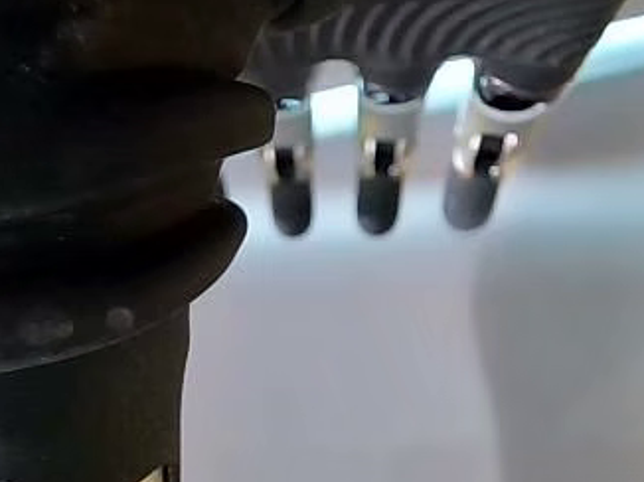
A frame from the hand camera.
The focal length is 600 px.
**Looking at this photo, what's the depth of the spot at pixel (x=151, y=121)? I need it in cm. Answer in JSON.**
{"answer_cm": 5.8}

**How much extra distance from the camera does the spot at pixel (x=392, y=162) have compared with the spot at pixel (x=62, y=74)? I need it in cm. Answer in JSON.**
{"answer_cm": 12.5}

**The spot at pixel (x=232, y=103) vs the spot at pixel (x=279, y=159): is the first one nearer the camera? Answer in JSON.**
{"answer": true}

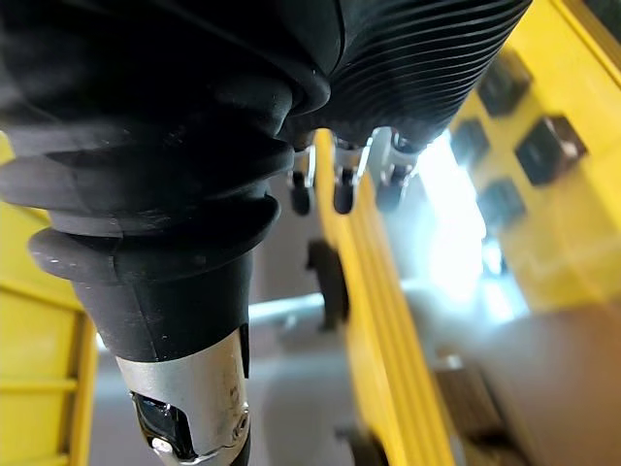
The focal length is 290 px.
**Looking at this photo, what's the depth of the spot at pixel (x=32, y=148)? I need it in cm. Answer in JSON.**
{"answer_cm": 4.9}

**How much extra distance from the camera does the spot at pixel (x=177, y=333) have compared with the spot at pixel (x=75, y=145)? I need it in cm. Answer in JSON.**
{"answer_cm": 2.2}

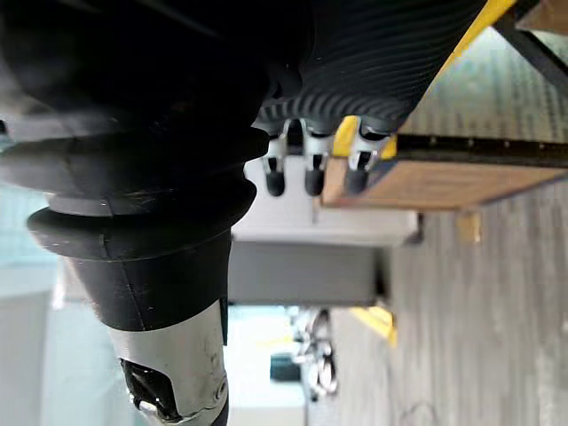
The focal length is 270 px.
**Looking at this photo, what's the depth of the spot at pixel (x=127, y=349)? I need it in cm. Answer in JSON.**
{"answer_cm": 7.5}

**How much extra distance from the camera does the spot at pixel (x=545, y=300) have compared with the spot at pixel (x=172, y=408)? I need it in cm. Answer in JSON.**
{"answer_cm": 62.9}

